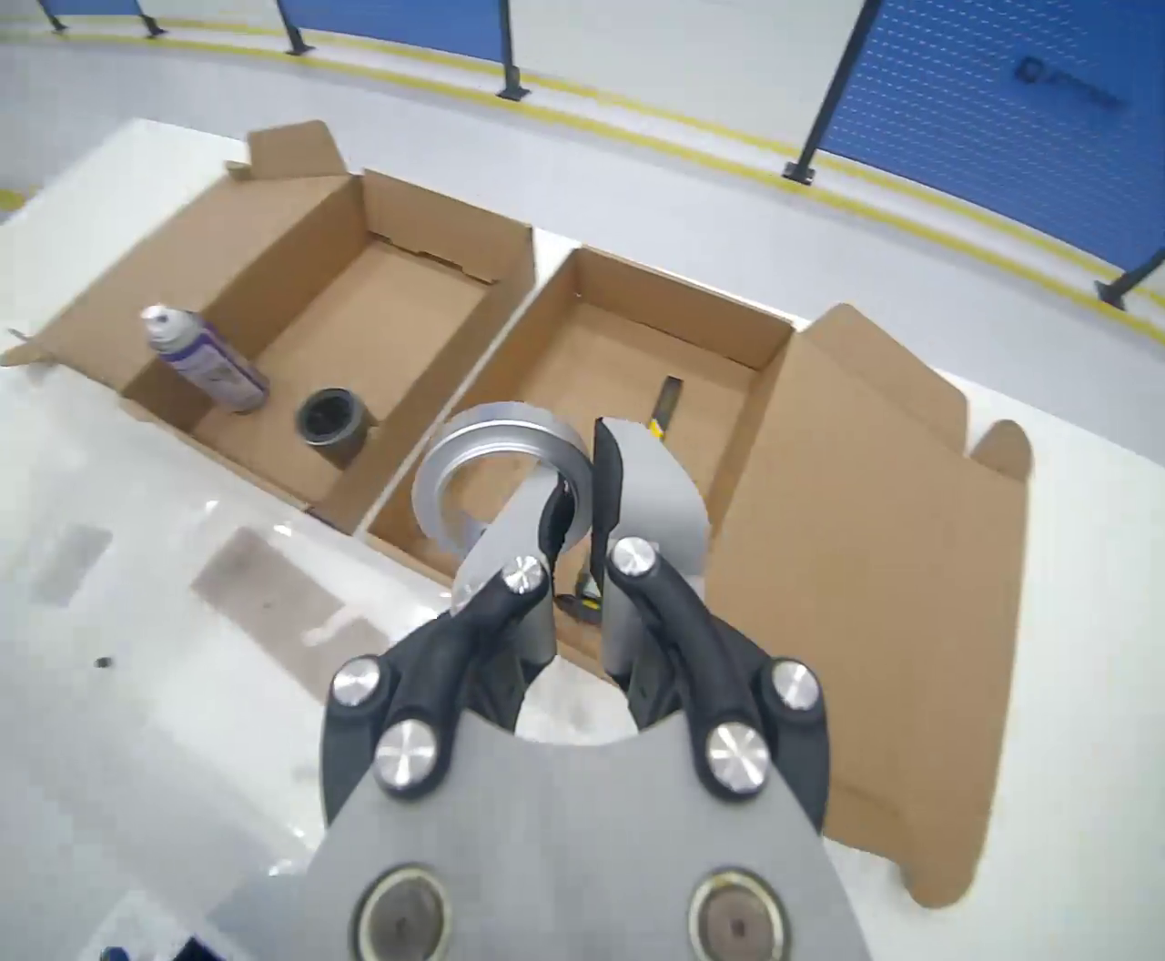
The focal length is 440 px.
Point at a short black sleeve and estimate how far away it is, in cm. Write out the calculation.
Position in the image: (332, 424)
Opposite edges: (307, 399), (363, 445)
Apparent span = √((363 − 307)² + (445 − 399)²) = 72 px
Actual span ≈ 5.6 cm
Depth = focal length × actual span ÷ apparent span = 440 × 5.6 ÷ 72 = 34.2 cm
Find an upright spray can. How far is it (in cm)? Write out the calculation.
Position in the image: (206, 354)
Opposite edges: (144, 308), (261, 405)
Apparent span = √((261 − 144)² + (405 − 308)²) = 152 px
Actual span ≈ 11.3 cm
Depth = focal length × actual span ÷ apparent span = 440 × 11.3 ÷ 152 = 32.7 cm
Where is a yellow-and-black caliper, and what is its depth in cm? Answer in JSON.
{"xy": [667, 400], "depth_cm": 40.4}
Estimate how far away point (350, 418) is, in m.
0.316
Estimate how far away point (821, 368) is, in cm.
35.9
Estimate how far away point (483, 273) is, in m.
0.455
